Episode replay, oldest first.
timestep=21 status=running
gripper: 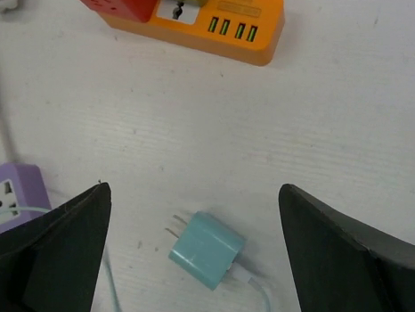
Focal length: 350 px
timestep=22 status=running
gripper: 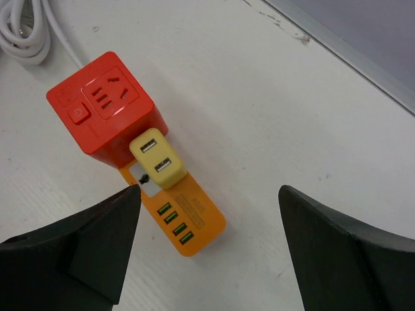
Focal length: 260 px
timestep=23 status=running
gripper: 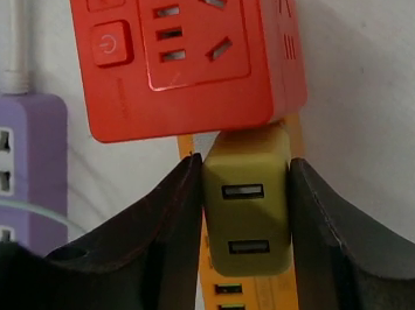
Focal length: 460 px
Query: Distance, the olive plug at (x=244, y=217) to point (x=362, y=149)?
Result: 9.4 cm
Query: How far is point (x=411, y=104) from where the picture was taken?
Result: 19.3 cm
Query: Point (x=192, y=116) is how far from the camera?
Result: 12.9 cm
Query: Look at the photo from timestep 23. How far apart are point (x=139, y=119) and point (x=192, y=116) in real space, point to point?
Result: 1.6 cm
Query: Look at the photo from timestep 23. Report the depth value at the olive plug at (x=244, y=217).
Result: 13.3 cm
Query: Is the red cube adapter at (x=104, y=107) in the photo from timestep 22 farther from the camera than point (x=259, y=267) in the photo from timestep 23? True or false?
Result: true
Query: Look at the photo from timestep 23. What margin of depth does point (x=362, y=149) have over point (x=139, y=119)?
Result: 7.0 cm
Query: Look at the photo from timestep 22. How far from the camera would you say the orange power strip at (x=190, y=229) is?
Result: 22.0 cm
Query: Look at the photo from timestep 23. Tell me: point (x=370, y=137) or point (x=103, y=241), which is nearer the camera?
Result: point (x=103, y=241)
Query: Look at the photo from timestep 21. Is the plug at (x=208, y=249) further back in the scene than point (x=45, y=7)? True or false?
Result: false
